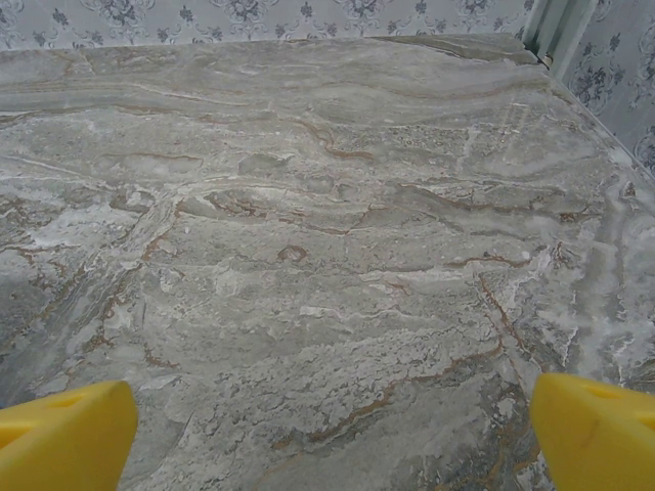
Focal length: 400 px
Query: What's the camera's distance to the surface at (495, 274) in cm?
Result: The surface at (495, 274) is at a depth of 20.3 centimeters.
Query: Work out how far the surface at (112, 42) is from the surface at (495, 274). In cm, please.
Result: The surface at (112, 42) and the surface at (495, 274) are 37.7 centimeters apart.
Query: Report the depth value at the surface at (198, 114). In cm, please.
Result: In camera coordinates, the surface at (198, 114) has a depth of 29.2 centimeters.
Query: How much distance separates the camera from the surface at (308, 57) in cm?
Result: The depth at the surface at (308, 57) is 35.2 centimeters.
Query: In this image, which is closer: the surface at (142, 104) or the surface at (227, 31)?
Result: The surface at (142, 104) and the surface at (227, 31) differ in depth, and the closer of them is the surface at (142, 104).
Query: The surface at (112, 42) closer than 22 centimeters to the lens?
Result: No
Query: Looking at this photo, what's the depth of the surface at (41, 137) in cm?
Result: In this image, the depth of the surface at (41, 137) is roughly 27.1 centimeters.
